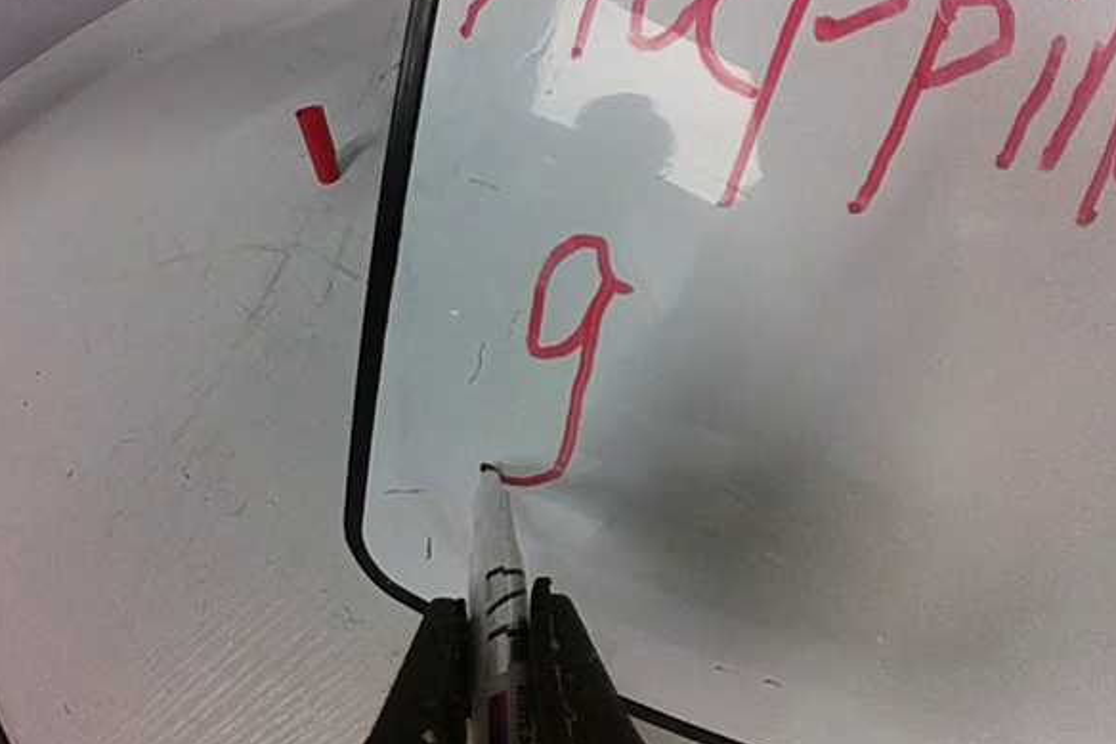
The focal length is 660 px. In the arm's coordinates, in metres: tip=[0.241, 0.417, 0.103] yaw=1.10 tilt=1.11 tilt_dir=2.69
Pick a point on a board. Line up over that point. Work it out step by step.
Board: pixel (816, 465)
Where the gripper would land: (522, 673)
Gap right in the image: about 0.058 m
Gap up in the image: about 0.025 m
Image right, in the arm's axes = (cos(yaw), sin(yaw)) = (cos(1.10), sin(1.10)) = (0.454, 0.891)
Image up, in the arm's axes = (-sin(yaw), cos(yaw)) = (-0.891, 0.454)
Move = gap right * image right + gap up * image up = 0.058 * (0.454, 0.891) + 0.025 * (-0.891, 0.454) = (0.004, 0.063) m
Target = tip + move = (0.241, 0.417) + (0.004, 0.063) = (0.245, 0.480) m
Length of the move = sqrt(0.004^2 + 0.063^2) = 0.063 m
Lined up before moving (within 0.02 m)? 0.063 >= 0.02, so no
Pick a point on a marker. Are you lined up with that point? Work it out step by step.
Marker: pixel (492, 532)
Where the gripper would land: (522, 673)
Gap right in the image: about -0.002 m
Gap up in the image: about 0.018 m
Image right, in the arm's axes = (cos(yaw), sin(yaw)) = (cos(1.10), sin(1.10)) = (0.454, 0.891)
Image up, in the arm's axes = (-sin(yaw), cos(yaw)) = (-0.891, 0.454)
Move = gap right * image right + gap up * image up = -0.002 * (0.454, 0.891) + 0.018 * (-0.891, 0.454) = (-0.017, 0.006) m
Target = tip + move = (0.241, 0.417) + (-0.017, 0.006) = (0.224, 0.423) m
Length of the move = sqrt((-0.017)^2 + 0.006^2) = 0.018 m
Lined up (within 0.02 m)? 0.018 < 0.02, so yes
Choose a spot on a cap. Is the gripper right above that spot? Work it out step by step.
Cap: pixel (316, 146)
Where the gripper would land: (522, 673)
Gap right in the image: about -0.086 m
Gap up in the image: about 0.212 m
Image right, in the arm's axes = (cos(yaw), sin(yaw)) = (cos(1.10), sin(1.10)) = (0.454, 0.891)
Image up, in the arm's axes = (-sin(yaw), cos(yaw)) = (-0.891, 0.454)
Move = gap right * image right + gap up * image up = -0.086 * (0.454, 0.891) + 0.212 * (-0.891, 0.454) = (-0.228, 0.020) m
Target = tip + move = (0.241, 0.417) + (-0.228, 0.020) = (0.013, 0.437) m
Length of the move = sqrt((-0.228)^2 + 0.020^2) = 0.229 m
Lined up (within 0.02 m)? 0.229 >= 0.02, so no
